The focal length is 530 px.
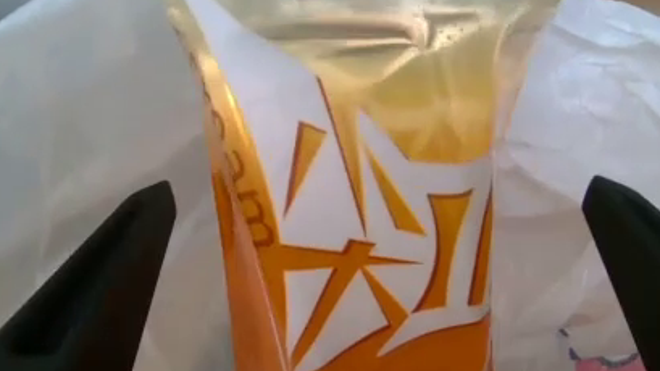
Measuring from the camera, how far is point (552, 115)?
19.4 centimetres

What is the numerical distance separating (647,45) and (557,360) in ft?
0.416

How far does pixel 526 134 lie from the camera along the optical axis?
19.3 cm

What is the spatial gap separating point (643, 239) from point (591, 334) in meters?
0.137

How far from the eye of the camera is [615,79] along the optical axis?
193 millimetres

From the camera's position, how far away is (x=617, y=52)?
193 millimetres

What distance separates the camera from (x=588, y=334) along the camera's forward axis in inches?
8.39

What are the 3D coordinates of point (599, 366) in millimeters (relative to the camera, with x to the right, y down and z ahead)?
(109, 73, 204)

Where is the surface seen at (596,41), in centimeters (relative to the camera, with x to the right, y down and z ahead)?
(9.9, -5.4, 19.5)

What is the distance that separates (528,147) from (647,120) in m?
0.045

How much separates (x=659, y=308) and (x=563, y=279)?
0.468ft

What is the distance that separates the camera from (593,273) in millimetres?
222

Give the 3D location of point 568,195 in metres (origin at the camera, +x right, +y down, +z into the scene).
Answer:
(0.093, 0.004, 0.202)

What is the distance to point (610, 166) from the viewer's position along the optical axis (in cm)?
19.6

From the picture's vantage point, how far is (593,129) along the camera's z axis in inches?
7.70

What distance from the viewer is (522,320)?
22.4 cm
